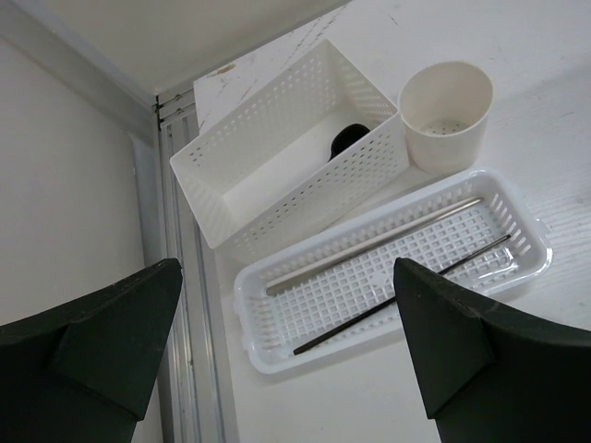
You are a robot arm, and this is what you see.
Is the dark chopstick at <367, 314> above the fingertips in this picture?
No.
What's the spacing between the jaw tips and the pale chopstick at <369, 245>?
22.7 cm in a straight line.
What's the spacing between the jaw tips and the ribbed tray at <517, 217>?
24.1 cm in a straight line.
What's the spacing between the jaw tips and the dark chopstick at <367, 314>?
21.5 cm in a straight line.
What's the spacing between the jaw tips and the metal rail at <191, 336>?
32.3 cm in a straight line.
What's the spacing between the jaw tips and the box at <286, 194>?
16.1 cm in a straight line.
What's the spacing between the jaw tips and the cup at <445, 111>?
29.9 cm in a straight line.
